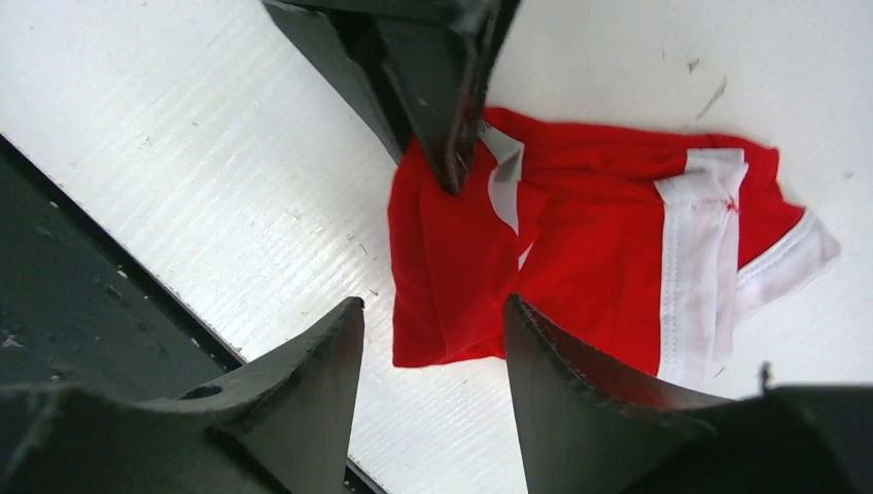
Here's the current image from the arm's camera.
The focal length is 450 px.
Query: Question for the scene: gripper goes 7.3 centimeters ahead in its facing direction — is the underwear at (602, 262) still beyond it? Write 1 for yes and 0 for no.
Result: 0
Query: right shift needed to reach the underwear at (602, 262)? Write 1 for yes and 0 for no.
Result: 1
